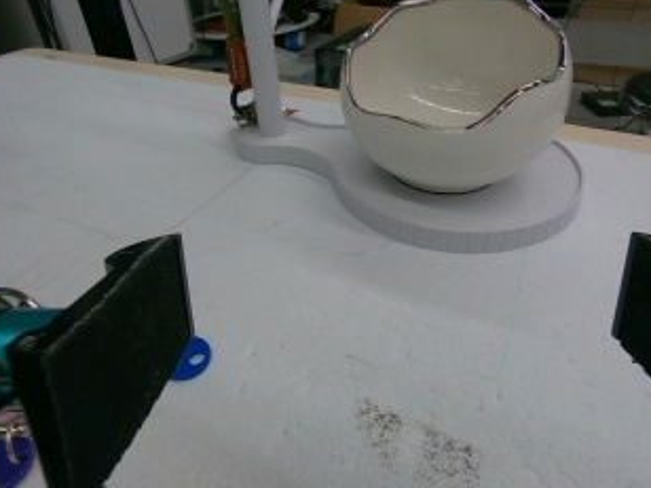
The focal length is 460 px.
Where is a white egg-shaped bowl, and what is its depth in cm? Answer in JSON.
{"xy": [457, 81], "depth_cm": 31.4}
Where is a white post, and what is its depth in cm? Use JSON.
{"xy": [261, 68], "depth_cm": 32.7}
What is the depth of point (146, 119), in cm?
42.0
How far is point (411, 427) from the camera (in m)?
0.18
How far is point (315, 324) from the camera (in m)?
0.22
